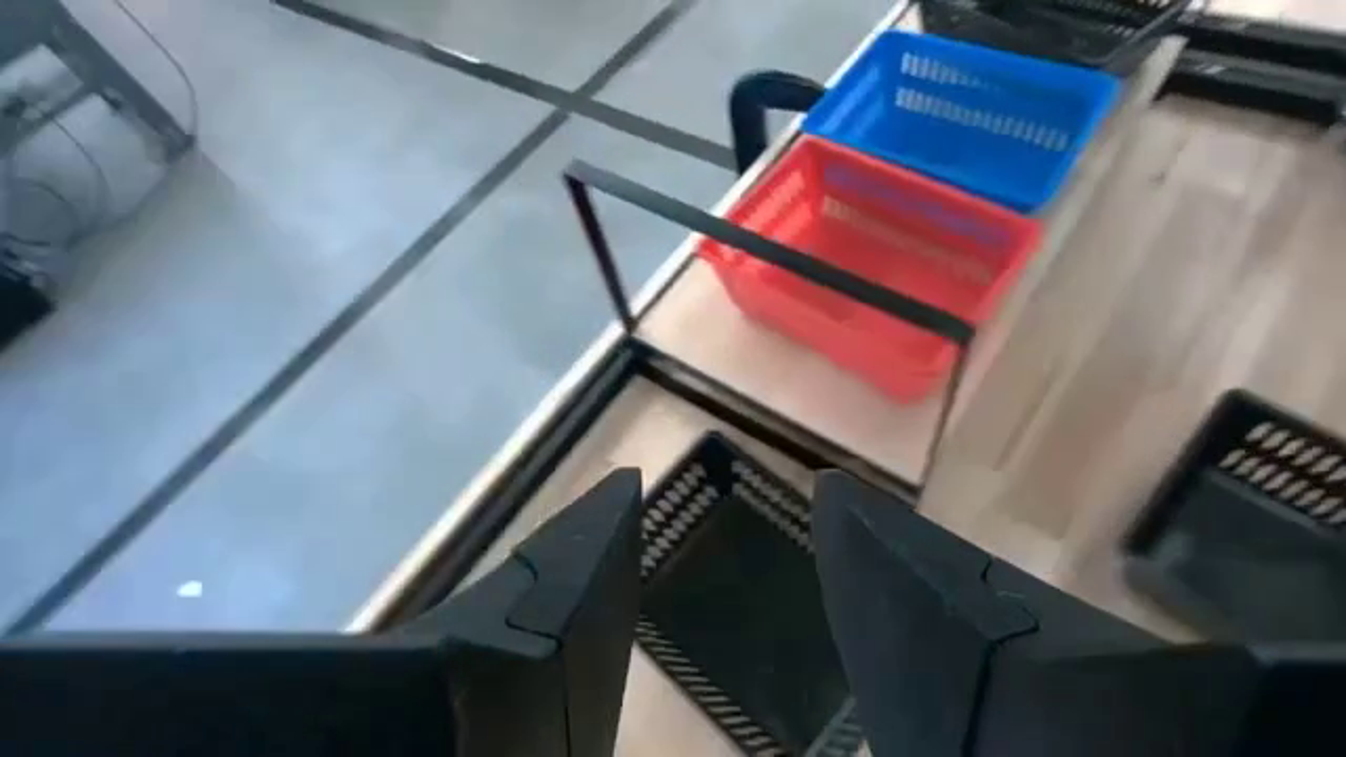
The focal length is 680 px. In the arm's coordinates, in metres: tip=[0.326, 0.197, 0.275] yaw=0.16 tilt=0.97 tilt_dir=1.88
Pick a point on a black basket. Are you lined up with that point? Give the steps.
Black basket: at (1235, 539)
Spot straight below the gripper: (819, 740)
Offset right in the image ~ 0.226 m
Offset up in the image ~ 0.088 m
Image right, in the arm's axes = (cos(yaw), sin(yaw)) = (cos(0.16), sin(0.16)) = (0.987, 0.159)
Image up, in the arm's axes = (-sin(yaw), cos(yaw)) = (-0.159, 0.987)
Move = offset right * image right + offset up * image up = 0.226 * (0.987, 0.159) + 0.088 * (-0.159, 0.987) = (0.209, 0.123) m
New position = tip + move = (0.326, 0.197) + (0.209, 0.123) = (0.535, 0.320) m
Distance to move = sqrt(0.209**2 + 0.123**2) = 0.243 m
Lined up (within 0.02 m)? 0.243 >= 0.02, so no
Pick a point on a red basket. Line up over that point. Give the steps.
Red basket: at (928, 240)
Spot straight below the gripper: (819, 740)
Offset right in the image ~ 0.097 m
Offset up in the image ~ 0.261 m
Image right, in the arm's axes = (cos(yaw), sin(yaw)) = (cos(0.16), sin(0.16)) = (0.987, 0.159)
Image up, in the arm's axes = (-sin(yaw), cos(yaw)) = (-0.159, 0.987)
Move = offset right * image right + offset up * image up = 0.097 * (0.987, 0.159) + 0.261 * (-0.159, 0.987) = (0.054, 0.273) m
New position = tip + move = (0.326, 0.197) + (0.054, 0.273) = (0.380, 0.470) m
Distance to move = sqrt(0.054**2 + 0.273**2) = 0.278 m
Lined up before the move (within 0.02 m)? 0.278 >= 0.02, so no
